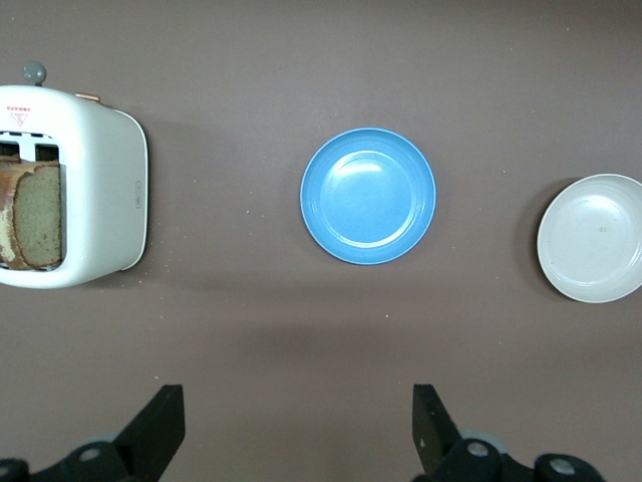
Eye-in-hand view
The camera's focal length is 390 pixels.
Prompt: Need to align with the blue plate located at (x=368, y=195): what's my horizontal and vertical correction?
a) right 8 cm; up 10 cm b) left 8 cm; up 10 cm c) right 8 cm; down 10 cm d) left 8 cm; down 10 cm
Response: a)

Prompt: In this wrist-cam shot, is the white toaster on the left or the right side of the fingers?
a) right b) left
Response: b)

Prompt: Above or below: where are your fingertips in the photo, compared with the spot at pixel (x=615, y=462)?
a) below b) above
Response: b)

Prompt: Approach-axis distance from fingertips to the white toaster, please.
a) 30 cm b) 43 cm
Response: a)

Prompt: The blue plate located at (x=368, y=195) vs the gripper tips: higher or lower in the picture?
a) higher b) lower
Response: a)

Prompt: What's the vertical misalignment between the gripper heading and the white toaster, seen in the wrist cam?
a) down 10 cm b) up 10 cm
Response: b)

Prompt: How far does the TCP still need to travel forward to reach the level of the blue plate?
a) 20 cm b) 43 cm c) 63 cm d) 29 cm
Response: b)

